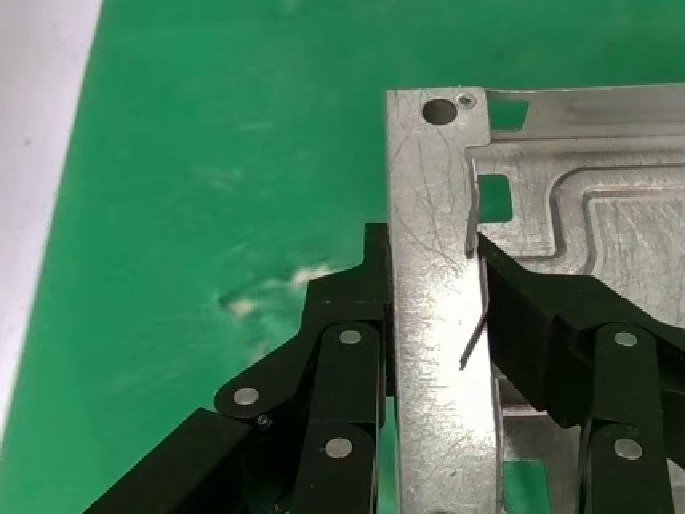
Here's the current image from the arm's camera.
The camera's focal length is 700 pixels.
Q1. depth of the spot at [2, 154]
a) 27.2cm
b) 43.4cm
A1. b

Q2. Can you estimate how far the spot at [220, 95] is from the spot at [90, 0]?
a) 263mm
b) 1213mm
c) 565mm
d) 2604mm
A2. a

